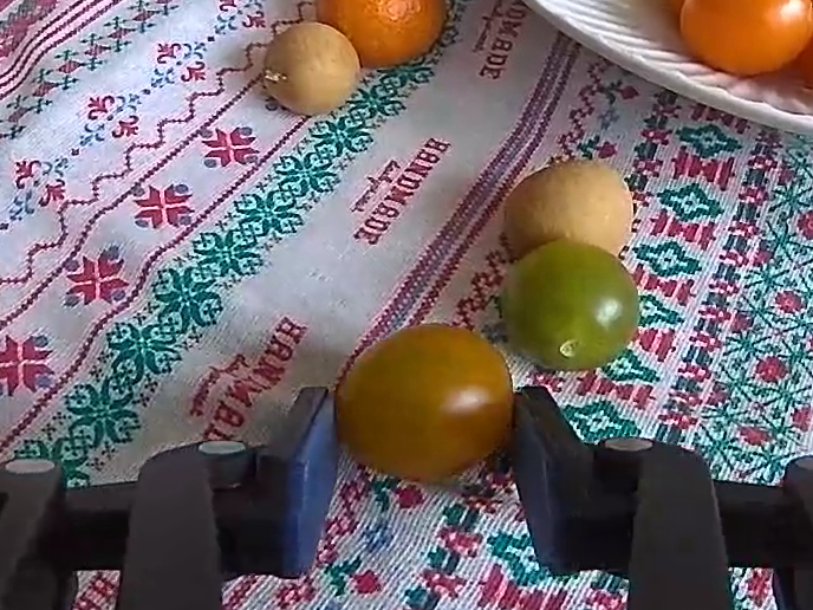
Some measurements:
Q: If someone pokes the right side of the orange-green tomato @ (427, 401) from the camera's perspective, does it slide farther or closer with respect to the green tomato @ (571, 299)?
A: farther
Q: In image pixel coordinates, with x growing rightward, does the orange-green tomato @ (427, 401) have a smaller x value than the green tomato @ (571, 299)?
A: yes
